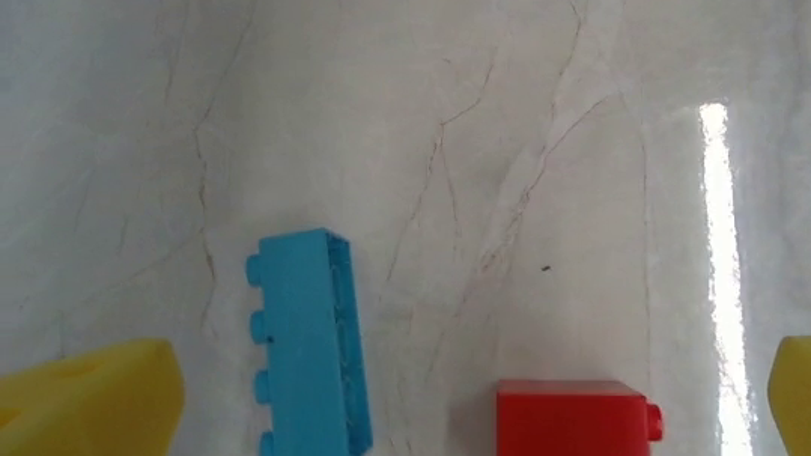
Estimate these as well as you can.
Would a person carrying the red brick @ 575,441 over to the blue brick @ 312,354 have to move it toward the right or the left side of the photo?
(A) left
(B) right
A
Moving 7 cm along the pointing direction, do the gripper's fingertips overshoot the red brick @ 575,441?
(A) No
(B) Yes
B
With respect to the picture, does the red brick @ 575,441 head down or up to reach the blue brick @ 312,354?
(A) up
(B) down
A
